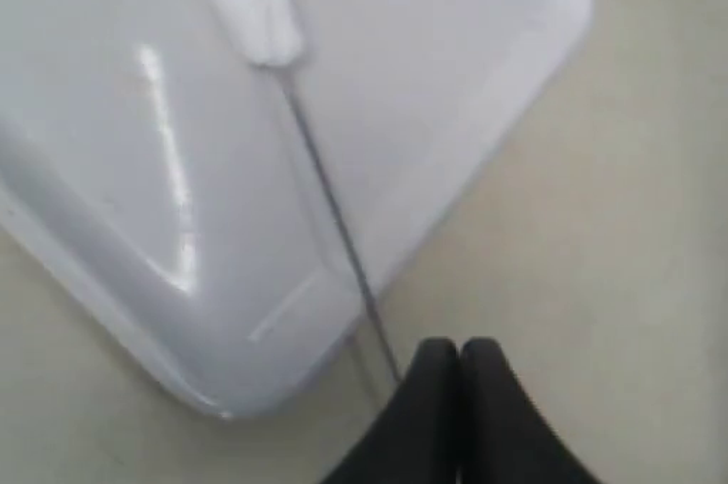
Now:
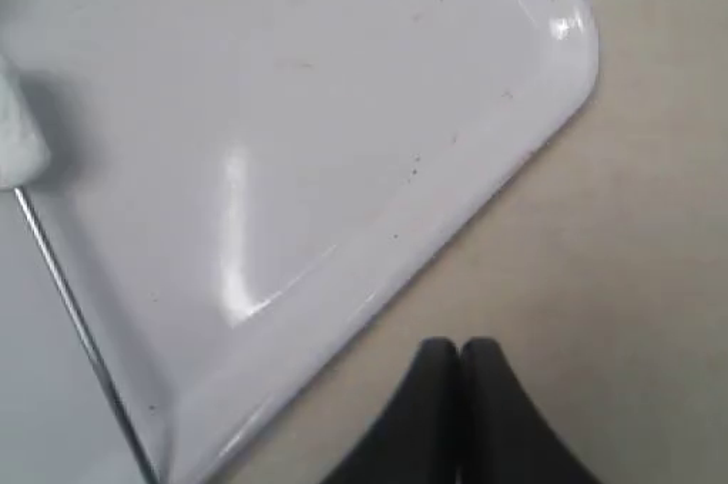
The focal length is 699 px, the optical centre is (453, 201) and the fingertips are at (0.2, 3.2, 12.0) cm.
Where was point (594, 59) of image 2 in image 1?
[591, 6]
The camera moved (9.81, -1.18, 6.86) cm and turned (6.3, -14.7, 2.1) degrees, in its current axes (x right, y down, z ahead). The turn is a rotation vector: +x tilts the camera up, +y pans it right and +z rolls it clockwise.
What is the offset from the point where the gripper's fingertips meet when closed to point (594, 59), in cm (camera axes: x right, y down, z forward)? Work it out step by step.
Same point in image 1: (591, 6)
Lens distortion: small
Without the rotation = (591, 6) rotated by (-6.3, 14.7, -2.1) degrees = (779, 65)
Disparity in x = 779 - 594 = 185 px
Pixels from centre = 779 - 453 = 326 px
Depth = (focal length × move right - pixels from centre × move ahead) / disparity = (699 × 9.81 - 326 × 6.86) / 185 = (6857.19 - 2236.36) / 185 = 4620.83 / 185 = 25.0 cm
Right of the camera = (x - centre x) × depth / focal length = (594 - 453) × 25.0 / 699 = 5.0 cm
Down from the camera = (y - centre y) × depth / focal length = (59 - 201) × 25.0 / 699 = -5.1 cm
Offset = (right, down, depth) - fingertips = (5.0, -5.1, 25.0) - (0.2, 3.2, 12.0) = (4.8, -8.3, 13.0) cm
Between the fingers? no
